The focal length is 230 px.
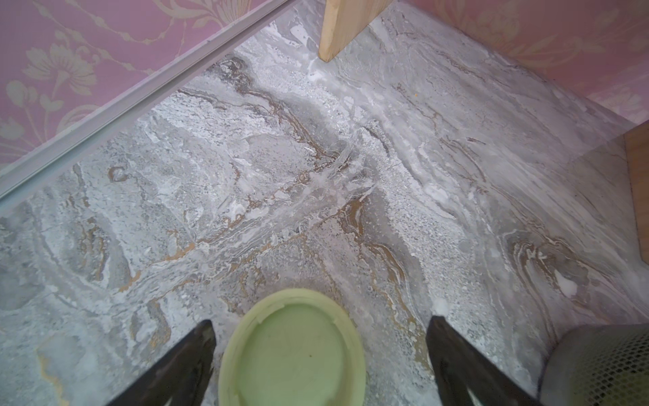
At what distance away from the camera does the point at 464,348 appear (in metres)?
0.074

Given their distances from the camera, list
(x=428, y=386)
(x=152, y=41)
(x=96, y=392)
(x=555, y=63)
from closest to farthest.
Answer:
1. (x=96, y=392)
2. (x=428, y=386)
3. (x=152, y=41)
4. (x=555, y=63)

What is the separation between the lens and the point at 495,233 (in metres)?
0.206

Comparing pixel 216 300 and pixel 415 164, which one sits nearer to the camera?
pixel 216 300

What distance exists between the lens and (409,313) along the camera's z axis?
6.40 inches

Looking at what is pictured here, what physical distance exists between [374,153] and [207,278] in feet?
0.556

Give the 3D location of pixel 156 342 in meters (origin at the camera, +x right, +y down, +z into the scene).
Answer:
(-0.095, 0.077, 0.130)

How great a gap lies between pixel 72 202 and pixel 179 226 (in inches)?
2.77

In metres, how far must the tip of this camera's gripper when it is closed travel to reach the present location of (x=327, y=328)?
0.056

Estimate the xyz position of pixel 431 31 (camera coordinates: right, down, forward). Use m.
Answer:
(0.163, -0.233, 0.338)

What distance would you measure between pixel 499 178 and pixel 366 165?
0.478 feet

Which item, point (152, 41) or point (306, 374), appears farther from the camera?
point (152, 41)

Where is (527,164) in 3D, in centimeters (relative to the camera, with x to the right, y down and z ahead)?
(22.9, -3.6, 25.3)

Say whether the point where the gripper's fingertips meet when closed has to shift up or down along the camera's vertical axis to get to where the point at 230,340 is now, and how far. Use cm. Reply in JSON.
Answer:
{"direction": "down", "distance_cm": 2.6}

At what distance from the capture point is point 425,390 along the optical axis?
14.4cm

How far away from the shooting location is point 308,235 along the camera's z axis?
0.173 metres

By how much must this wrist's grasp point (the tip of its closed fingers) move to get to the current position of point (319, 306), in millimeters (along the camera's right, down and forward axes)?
(-2, 13, 50)

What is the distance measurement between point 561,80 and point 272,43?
45.9cm

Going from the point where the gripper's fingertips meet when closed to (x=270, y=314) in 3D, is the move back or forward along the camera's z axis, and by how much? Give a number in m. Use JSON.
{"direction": "forward", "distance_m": 0.043}

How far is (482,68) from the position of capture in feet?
1.053

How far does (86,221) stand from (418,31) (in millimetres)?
423

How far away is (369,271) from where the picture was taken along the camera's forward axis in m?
0.170

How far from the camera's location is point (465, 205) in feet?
0.697

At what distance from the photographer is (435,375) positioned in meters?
0.089

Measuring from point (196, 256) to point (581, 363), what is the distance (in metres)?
0.269

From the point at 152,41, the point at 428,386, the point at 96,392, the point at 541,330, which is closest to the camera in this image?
the point at 96,392

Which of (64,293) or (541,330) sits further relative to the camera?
(541,330)
